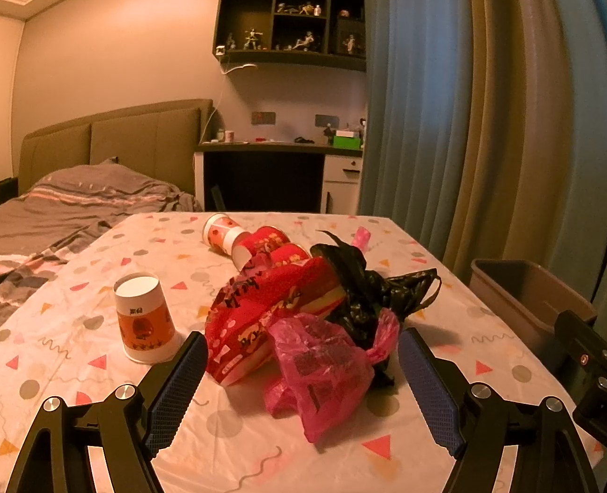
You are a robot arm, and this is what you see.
Q: For this image, determine the depth of the black plastic bag. Answer in inches. If something is missing from the image, reply "None".
A: 11.8
Q: Find the depth of the surface at [66, 279]. Answer in inches.
A: 15.1
Q: Where in the image can you see a desk? If something is missing from the image, reply "None".
A: [279, 178]
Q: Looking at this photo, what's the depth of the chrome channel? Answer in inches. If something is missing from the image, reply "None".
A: None
Q: How far is the upturned orange paper cup from where the picture was taken? Answer in inches. If something is missing from the image, reply "None".
A: 9.6
Q: Give the pixel coordinates of the red snack bag. If something is missing from the image, reply "None".
A: [269, 309]
Q: distance camera the surface at [425, 139]
Answer in inches.
A: 33.2
